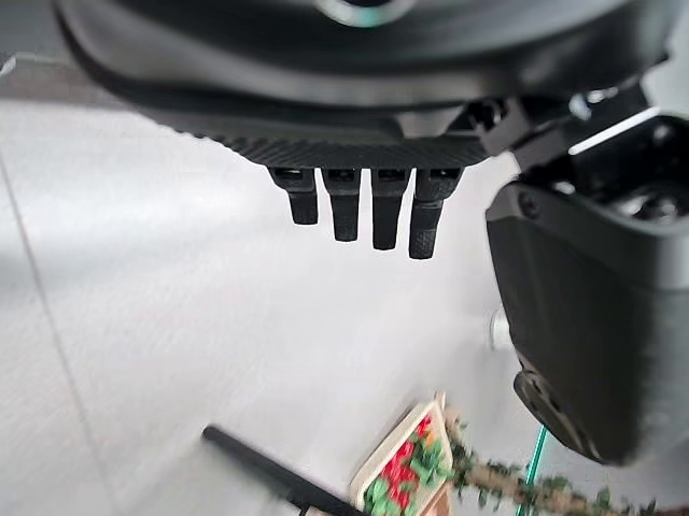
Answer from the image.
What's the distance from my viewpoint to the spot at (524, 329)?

The depth is 8.7 cm.

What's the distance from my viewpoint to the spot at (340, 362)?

The depth is 99.3 cm.

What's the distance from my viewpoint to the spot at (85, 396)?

The depth is 52.6 cm.

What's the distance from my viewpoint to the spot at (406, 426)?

The depth is 115.7 cm.

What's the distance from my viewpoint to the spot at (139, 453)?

The depth is 58.3 cm.

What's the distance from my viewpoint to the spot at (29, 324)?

The depth is 47.6 cm.

